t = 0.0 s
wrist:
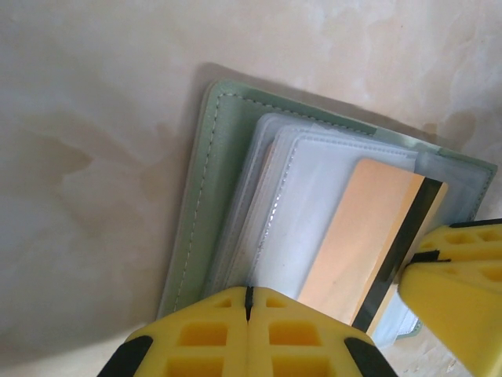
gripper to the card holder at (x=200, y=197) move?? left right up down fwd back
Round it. Left 0.01 m, then up 0.03 m, then forward 0.01 m.
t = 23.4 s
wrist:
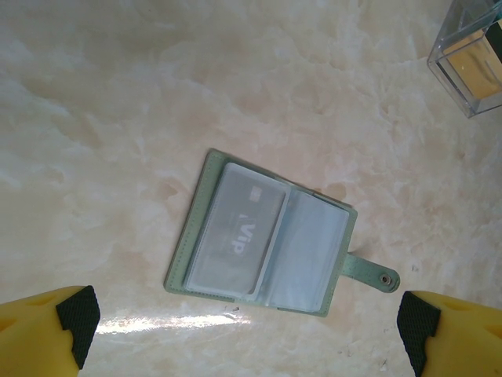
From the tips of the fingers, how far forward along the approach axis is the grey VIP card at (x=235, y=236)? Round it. 0.12 m.
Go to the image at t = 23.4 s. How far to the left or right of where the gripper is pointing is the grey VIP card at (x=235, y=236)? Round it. Left 0.01 m.
